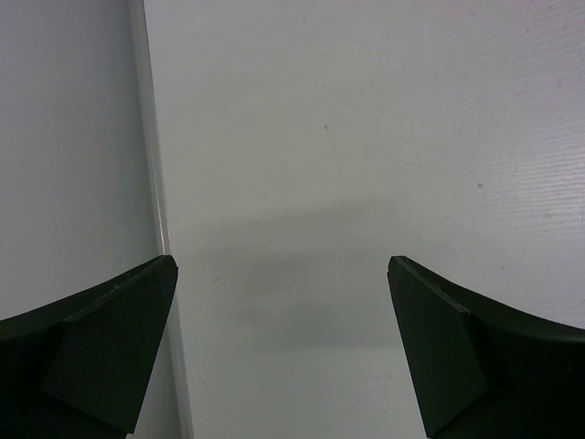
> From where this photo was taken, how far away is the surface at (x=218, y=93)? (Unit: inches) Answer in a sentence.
It's 12.9 inches away.
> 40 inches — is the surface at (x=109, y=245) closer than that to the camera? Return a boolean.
true
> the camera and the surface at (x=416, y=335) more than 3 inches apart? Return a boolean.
true
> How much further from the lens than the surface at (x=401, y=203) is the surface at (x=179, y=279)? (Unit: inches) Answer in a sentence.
The surface at (x=179, y=279) is farther by 3.5 inches.
